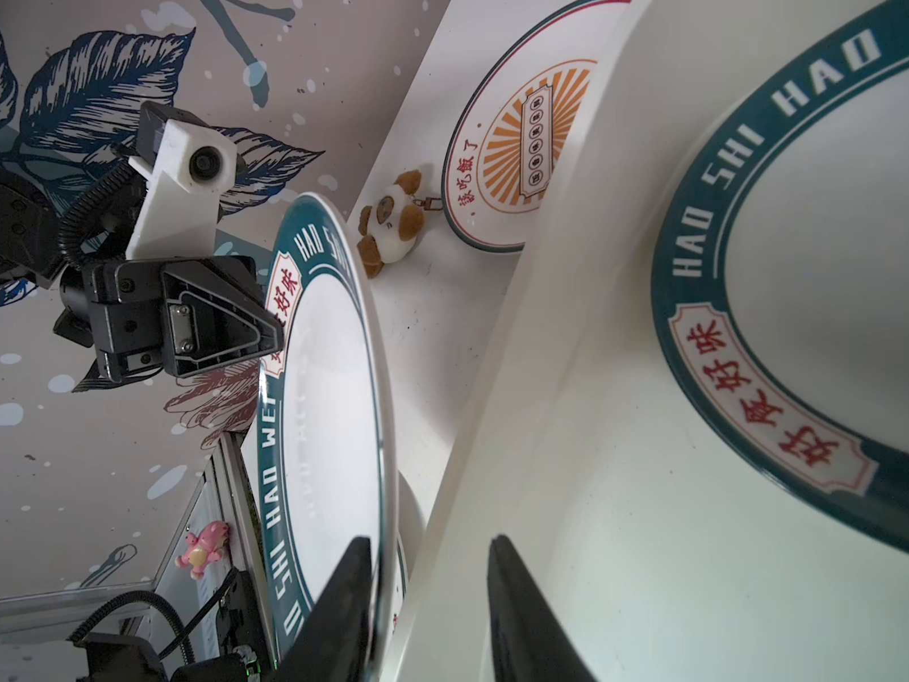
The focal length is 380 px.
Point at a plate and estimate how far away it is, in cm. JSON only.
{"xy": [814, 290], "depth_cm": 14.6}
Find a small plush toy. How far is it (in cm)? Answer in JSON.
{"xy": [391, 225], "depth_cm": 34.2}
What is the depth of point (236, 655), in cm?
36.6
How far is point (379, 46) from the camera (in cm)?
48.0
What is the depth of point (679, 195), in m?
0.175
